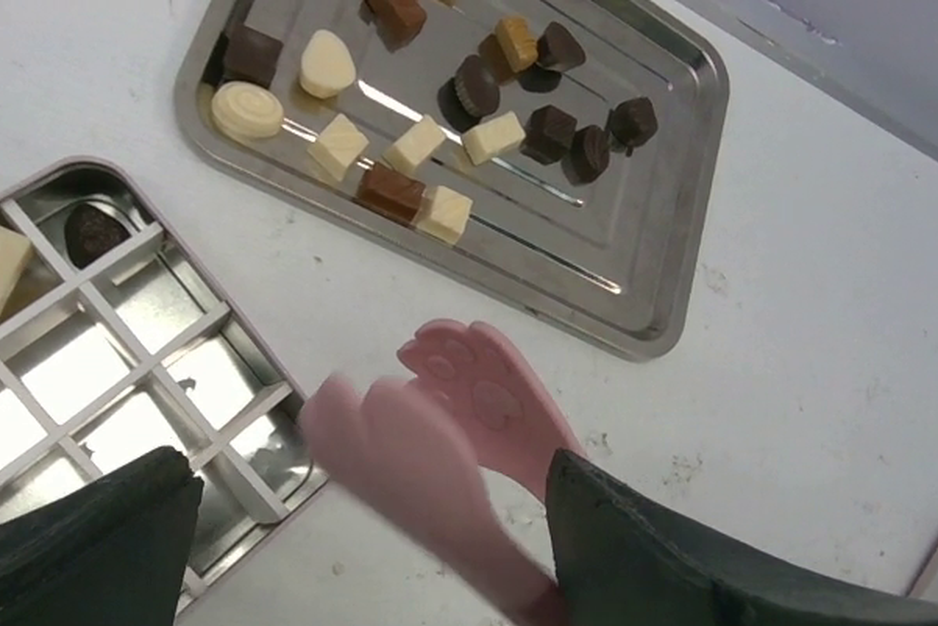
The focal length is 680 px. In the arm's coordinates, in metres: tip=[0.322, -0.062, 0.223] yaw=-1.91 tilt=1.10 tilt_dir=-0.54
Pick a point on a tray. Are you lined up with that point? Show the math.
Tray: pixel (572, 250)
Going straight down, the gripper lands at: (236, 481)
Offset right in the picture ≈ 0.216 m
Offset up in the picture ≈ 0.155 m
Picture right, in the arm's axes = (cos(yaw), sin(yaw)) = (cos(-1.91), sin(-1.91)) = (-0.333, -0.943)
Picture up, in the arm's axes = (-sin(yaw), cos(yaw)) = (0.943, -0.333)
Move = offset right × picture right + offset up × picture up = 0.216 × (-0.333, -0.943) + 0.155 × (0.943, -0.333) = (0.074, -0.255) m
Goal = tip + move = (0.322, -0.062) + (0.074, -0.255) = (0.396, -0.317) m
Length of the move = √(0.074² + (-0.255)²) = 0.266 m
Lined up (within 0.02 m)? 0.266 ≥ 0.02, so no
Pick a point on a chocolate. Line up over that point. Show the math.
Chocolate: pixel (392, 191)
Going straight down, the gripper lands at: (236, 481)
Offset right in the picture ≈ 0.084 m
Offset up in the picture ≈ 0.165 m
Picture right, in the arm's axes = (cos(yaw), sin(yaw)) = (cos(-1.91), sin(-1.91)) = (-0.333, -0.943)
Picture up, in the arm's axes = (-sin(yaw), cos(yaw)) = (0.943, -0.333)
Move = offset right × picture right + offset up × picture up = 0.084 × (-0.333, -0.943) + 0.165 × (0.943, -0.333) = (0.128, -0.134) m
Goal = tip + move = (0.322, -0.062) + (0.128, -0.134) = (0.450, -0.196) m
Length of the move = √(0.128² + (-0.134)²) = 0.185 m
Lined up already (within 0.02 m)? 0.185 ≥ 0.02, so no
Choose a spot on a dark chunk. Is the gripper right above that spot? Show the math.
Dark chunk: pixel (255, 50)
Going straight down, the gripper lands at: (236, 481)
Offset right in the picture ≈ 0.002 m
Offset up in the picture ≈ 0.232 m
Picture right, in the arm's axes = (cos(yaw), sin(yaw)) = (cos(-1.91), sin(-1.91)) = (-0.333, -0.943)
Picture up, in the arm's axes = (-sin(yaw), cos(yaw)) = (0.943, -0.333)
Move = offset right × picture right + offset up × picture up = 0.002 × (-0.333, -0.943) + 0.232 × (0.943, -0.333) = (0.218, -0.079) m
Goal = tip + move = (0.322, -0.062) + (0.218, -0.079) = (0.540, -0.141) m
Length of the move = √(0.218² + (-0.079)²) = 0.232 m
Lined up (within 0.02 m)? 0.232 ≥ 0.02, so no
